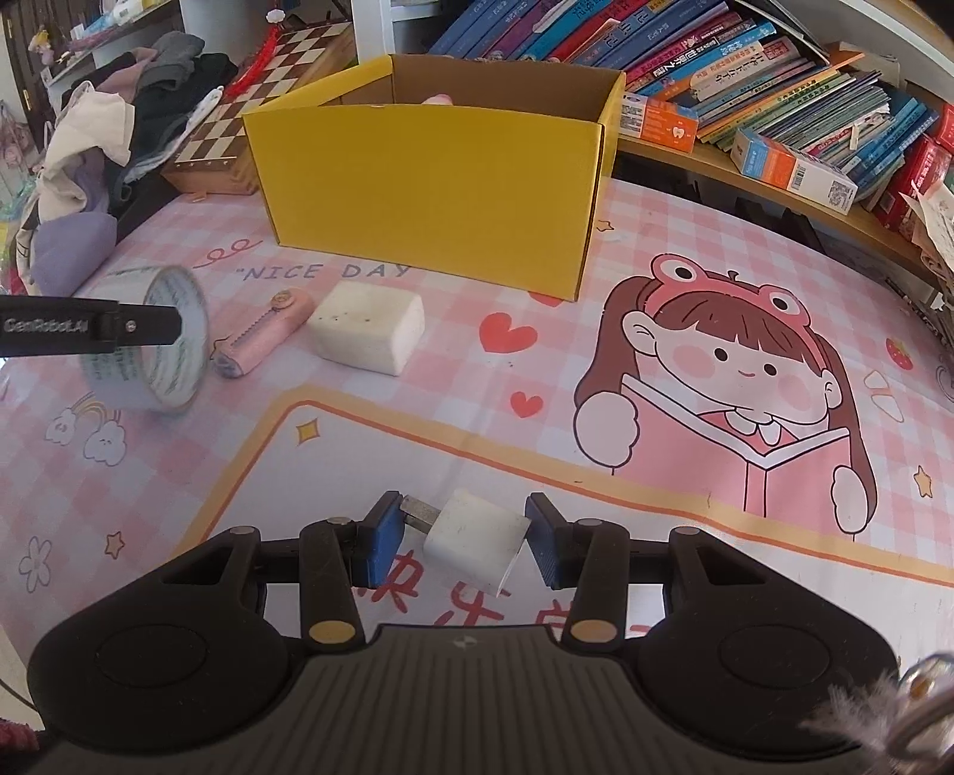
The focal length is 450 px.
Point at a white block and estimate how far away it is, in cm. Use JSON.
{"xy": [367, 334], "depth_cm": 22.3}
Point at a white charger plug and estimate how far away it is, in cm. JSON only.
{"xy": [477, 534], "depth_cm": 12.4}
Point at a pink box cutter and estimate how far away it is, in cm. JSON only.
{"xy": [263, 340], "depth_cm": 24.6}
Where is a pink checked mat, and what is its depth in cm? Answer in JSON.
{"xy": [686, 251], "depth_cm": 31.7}
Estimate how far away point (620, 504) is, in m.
0.190
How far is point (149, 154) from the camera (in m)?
0.383
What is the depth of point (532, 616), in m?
0.162
